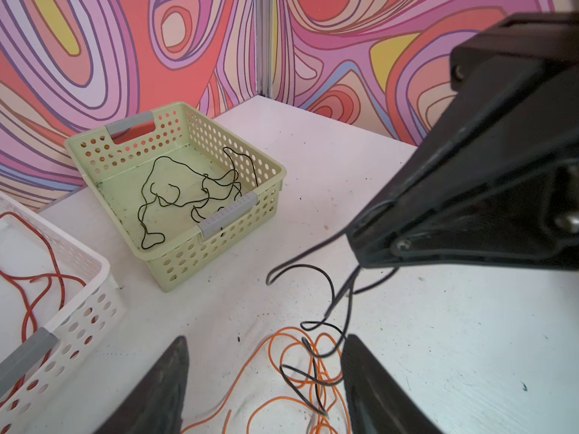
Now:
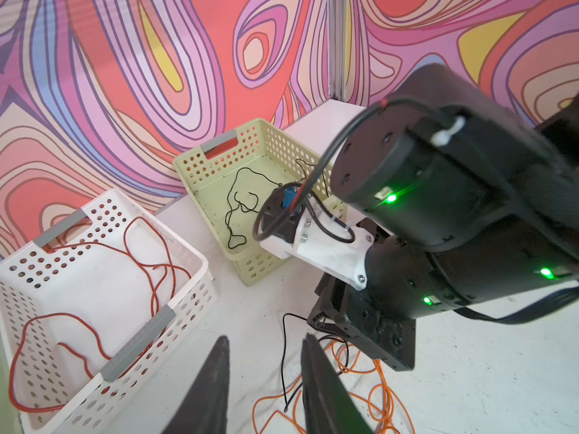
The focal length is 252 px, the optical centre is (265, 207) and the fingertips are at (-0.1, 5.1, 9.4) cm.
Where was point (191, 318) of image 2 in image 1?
[87, 341]
